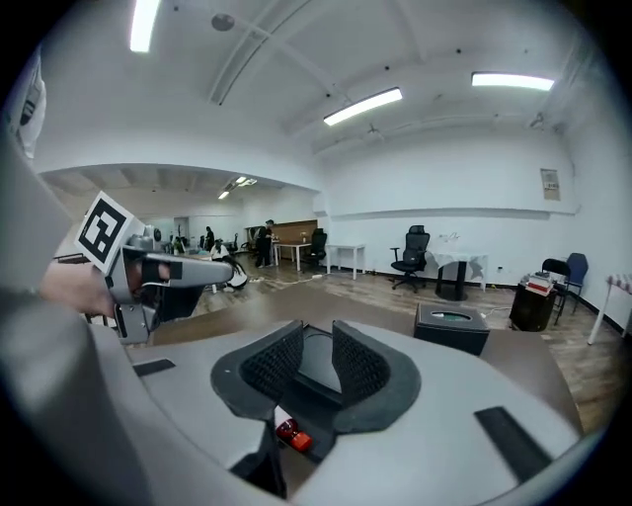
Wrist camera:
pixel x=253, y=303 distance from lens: 71.1 cm.
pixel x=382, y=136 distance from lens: 284.1 cm.
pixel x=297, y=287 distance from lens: 92.9 cm.
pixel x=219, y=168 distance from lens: 210.2 cm.
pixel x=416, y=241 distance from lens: 269.6 cm.
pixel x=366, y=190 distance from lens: 352.3 cm.
